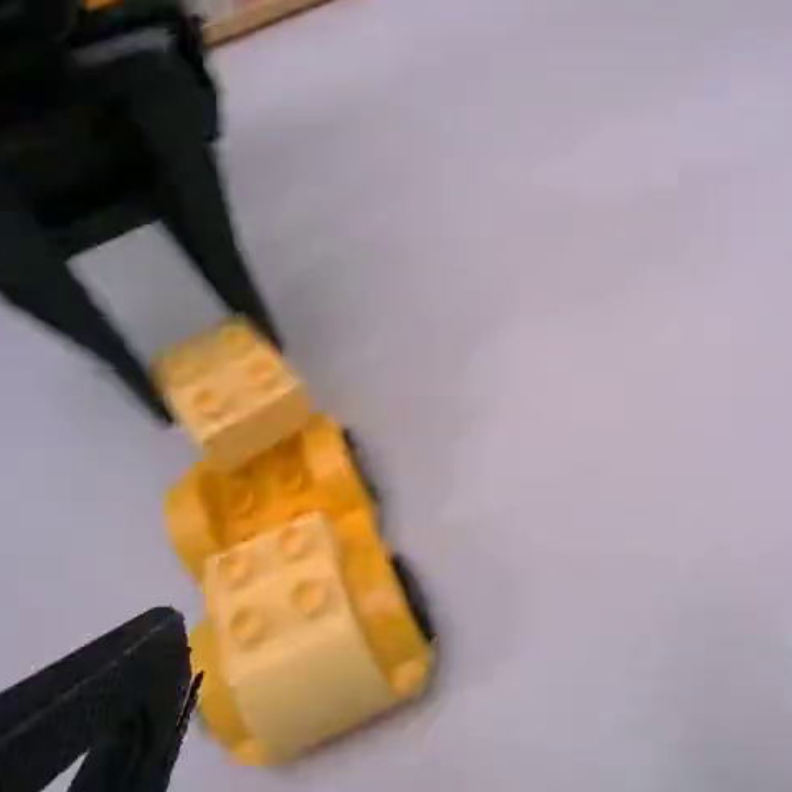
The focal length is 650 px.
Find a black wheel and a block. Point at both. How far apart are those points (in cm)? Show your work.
Black wheel: pixel (414, 594), depth ~ 18.3 cm
Block: pixel (231, 388), depth ~ 18.1 cm
Offset across the image ~ 7.7 cm
Depth offset = 18.3 - 18.1 = 0.2 cm
Straight-line distance = sqrt(offset across the image**2 + depth offset**2) = sqrt(7.7**2 + 0.2**2) = 7.7 cm
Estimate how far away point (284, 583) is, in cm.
16.4
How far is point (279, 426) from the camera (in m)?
0.185
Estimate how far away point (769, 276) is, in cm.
25.8
